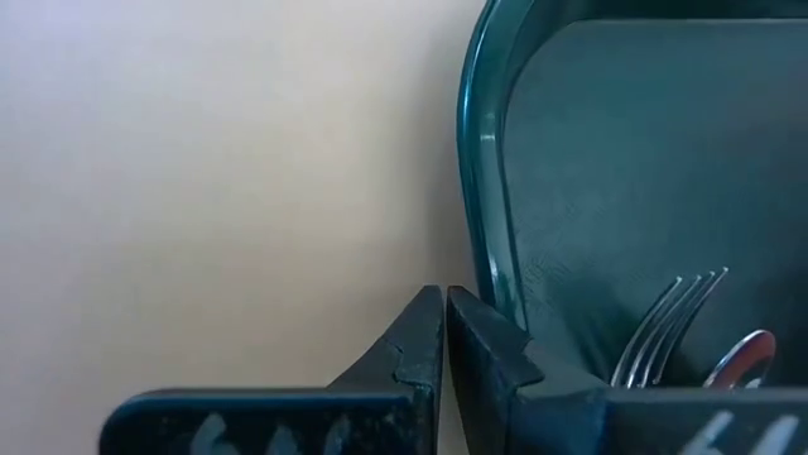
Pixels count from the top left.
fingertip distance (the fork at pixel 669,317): 8 centimetres
